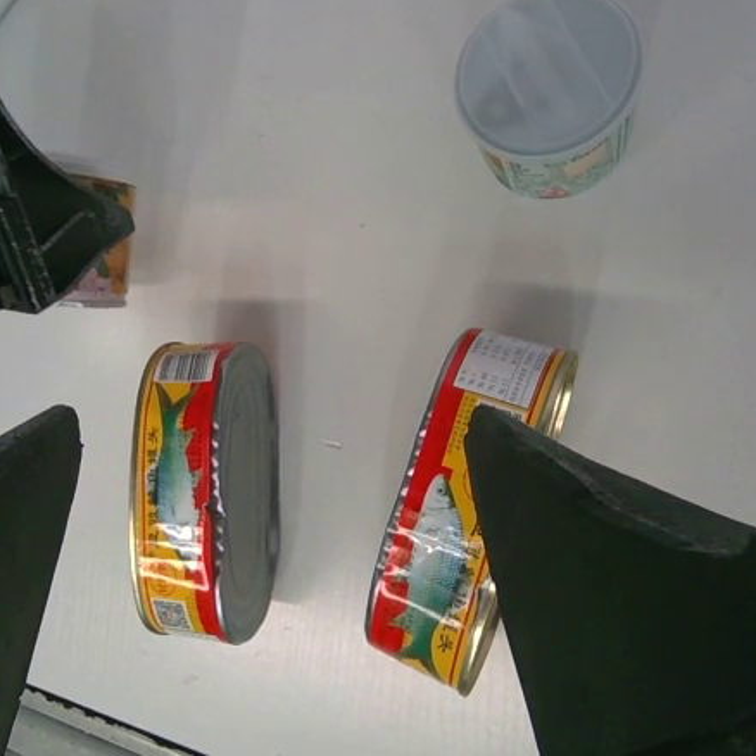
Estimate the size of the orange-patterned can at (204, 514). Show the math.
True size ≈ 13.3 cm
Edges: (204, 346), (204, 636)
Apparent size = 636 - 346 = 290 px
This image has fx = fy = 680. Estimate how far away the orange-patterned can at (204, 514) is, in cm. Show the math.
Distance = focal length × true size / apparent size = 680 × 13.3 / 290 = 31.2 cm
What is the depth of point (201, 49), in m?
0.406
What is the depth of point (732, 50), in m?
0.288
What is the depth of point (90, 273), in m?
0.343
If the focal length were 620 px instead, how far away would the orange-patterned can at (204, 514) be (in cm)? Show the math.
Distance = focal length × true size / apparent size = 620 × 13.3 / 290 = 28.4 cm
